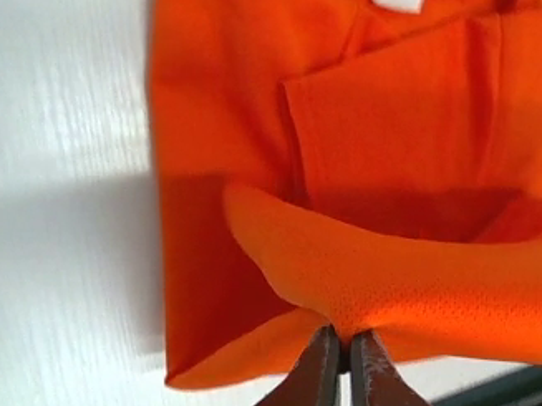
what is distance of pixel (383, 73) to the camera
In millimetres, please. ~327 mm.
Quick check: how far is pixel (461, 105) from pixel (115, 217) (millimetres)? ~191 mm.
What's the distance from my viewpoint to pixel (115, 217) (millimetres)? ~296 mm.
